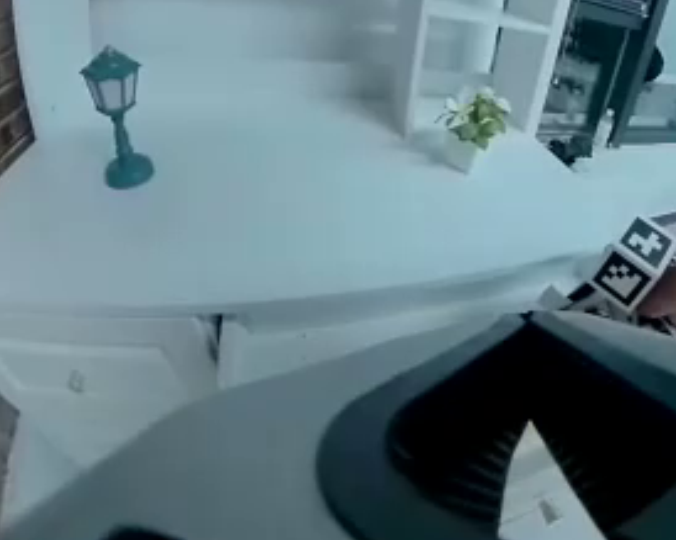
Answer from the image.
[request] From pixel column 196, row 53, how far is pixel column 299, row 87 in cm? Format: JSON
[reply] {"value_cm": 27.2}
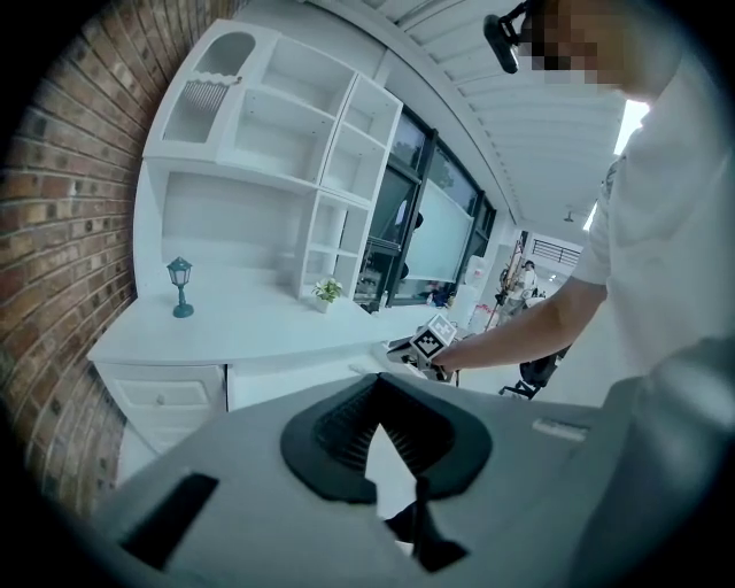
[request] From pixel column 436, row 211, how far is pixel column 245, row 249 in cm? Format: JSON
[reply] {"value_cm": 218.1}
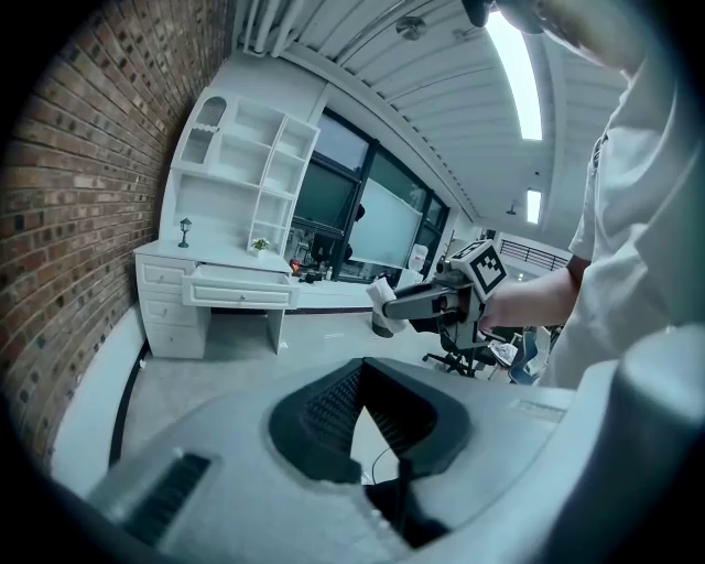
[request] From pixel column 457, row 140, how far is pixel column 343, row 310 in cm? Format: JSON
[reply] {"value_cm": 300.2}
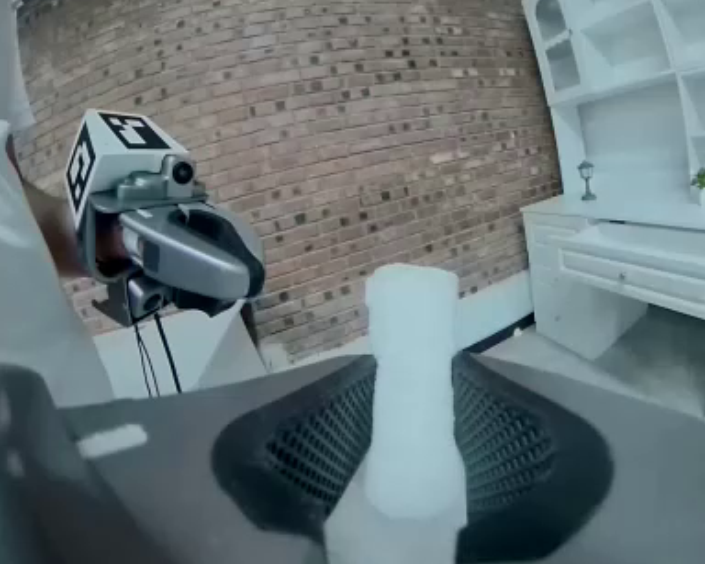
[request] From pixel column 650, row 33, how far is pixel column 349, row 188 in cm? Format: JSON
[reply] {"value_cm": 164.8}
